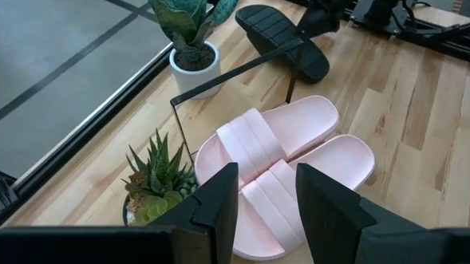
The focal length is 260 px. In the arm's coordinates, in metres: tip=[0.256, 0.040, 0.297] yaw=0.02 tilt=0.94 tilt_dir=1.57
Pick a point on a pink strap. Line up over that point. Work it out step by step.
Pink strap: at (290, 241)
Where the gripper would land: (253, 260)
Offset right in the image ≈ 0.044 m
Offset up in the image ≈ 0.019 m
Image right, in the arm's axes = (cos(yaw), sin(yaw)) = (cos(0.02), sin(0.02)) = (1.000, 0.020)
Image up, in the arm's axes = (-sin(yaw), cos(yaw)) = (-0.020, 1.000)
Move = offset right × image right + offset up × image up = 0.044 × (1.000, 0.020) + 0.019 × (-0.020, 1.000) = (0.044, 0.020) m
Target = tip + move = (0.256, 0.040) + (0.044, 0.020) = (0.300, 0.060) m
Length of the move = √(0.044² + 0.020²) = 0.048 m
Lined up already (within 0.02 m)? 0.048 ≥ 0.02, so no
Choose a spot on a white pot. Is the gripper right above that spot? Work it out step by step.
White pot: at (191, 80)
Where the gripper would land: (253, 260)
Offset right in the image ≈ -0.113 m
Offset up in the image ≈ 0.304 m
Image right, in the arm's axes = (cos(yaw), sin(yaw)) = (cos(0.02), sin(0.02)) = (1.000, 0.020)
Image up, in the arm's axes = (-sin(yaw), cos(yaw)) = (-0.020, 1.000)
Move = offset right × image right + offset up × image up = -0.113 × (1.000, 0.020) + 0.304 × (-0.020, 1.000) = (-0.119, 0.302) m
Target = tip + move = (0.256, 0.040) + (-0.119, 0.302) = (0.137, 0.342) m
Length of the move = √((-0.119)² + 0.302²) = 0.325 m
Lined up (within 0.02 m)? 0.325 ≥ 0.02, so no
